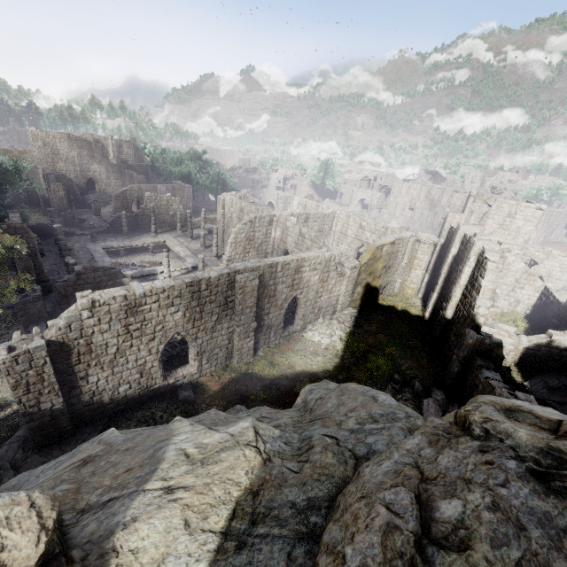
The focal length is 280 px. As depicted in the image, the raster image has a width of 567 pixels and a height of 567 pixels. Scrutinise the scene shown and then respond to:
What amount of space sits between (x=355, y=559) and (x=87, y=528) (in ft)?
10.3

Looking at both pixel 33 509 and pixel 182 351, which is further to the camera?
pixel 182 351

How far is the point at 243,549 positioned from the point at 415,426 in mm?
3201

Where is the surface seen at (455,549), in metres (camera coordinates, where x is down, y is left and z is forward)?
(1.93, -1.25, 2.05)

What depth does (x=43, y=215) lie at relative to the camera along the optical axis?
46938 mm

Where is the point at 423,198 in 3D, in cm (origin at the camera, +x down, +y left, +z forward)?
(-1916, -3159, 6419)

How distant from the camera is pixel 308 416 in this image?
17.6 ft

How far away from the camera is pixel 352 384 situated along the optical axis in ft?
20.3

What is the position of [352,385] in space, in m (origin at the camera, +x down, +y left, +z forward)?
(2.21, -1.48, 6.12)

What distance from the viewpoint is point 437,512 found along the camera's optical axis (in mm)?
2340

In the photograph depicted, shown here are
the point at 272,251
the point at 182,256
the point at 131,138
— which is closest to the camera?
the point at 272,251

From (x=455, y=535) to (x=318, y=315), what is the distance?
802 inches

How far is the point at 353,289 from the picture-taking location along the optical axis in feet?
77.8

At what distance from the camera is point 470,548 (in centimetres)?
202

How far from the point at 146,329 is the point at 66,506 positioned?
403 inches

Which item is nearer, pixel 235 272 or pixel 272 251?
pixel 235 272

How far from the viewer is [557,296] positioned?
24281mm

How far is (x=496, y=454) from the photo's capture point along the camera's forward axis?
2703 mm

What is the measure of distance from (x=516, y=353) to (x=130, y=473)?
80.0 feet

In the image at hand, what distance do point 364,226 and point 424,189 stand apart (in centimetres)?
4179

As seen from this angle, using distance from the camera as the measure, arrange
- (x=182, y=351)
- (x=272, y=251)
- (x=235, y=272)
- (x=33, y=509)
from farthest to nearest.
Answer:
(x=272, y=251)
(x=182, y=351)
(x=235, y=272)
(x=33, y=509)

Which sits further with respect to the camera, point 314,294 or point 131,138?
point 131,138

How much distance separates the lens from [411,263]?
28969mm
